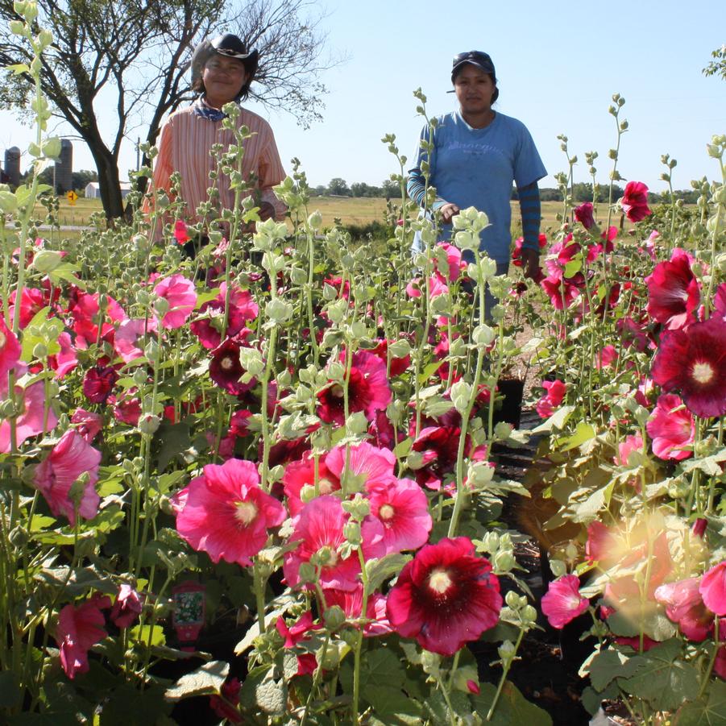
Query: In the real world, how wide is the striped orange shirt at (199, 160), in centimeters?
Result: 42.6 centimeters.
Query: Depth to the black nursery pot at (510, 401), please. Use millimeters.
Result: 4755 millimeters.
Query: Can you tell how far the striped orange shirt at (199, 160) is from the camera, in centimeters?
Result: 429.2 centimeters.
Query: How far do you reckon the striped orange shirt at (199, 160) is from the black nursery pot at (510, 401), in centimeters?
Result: 143.7 centimeters.
